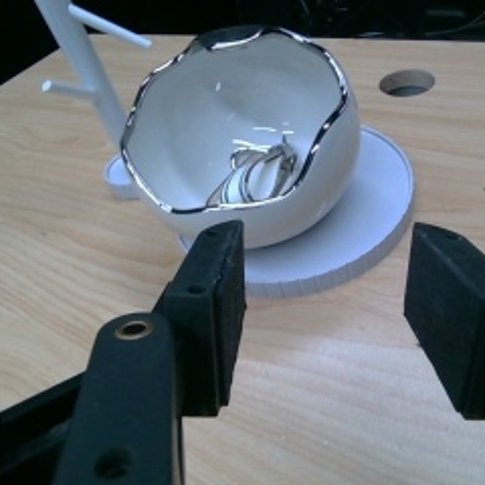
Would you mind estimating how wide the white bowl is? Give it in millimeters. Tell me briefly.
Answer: 124 millimetres or so.
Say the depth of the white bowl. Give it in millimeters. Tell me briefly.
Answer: About 310 millimetres from the camera.
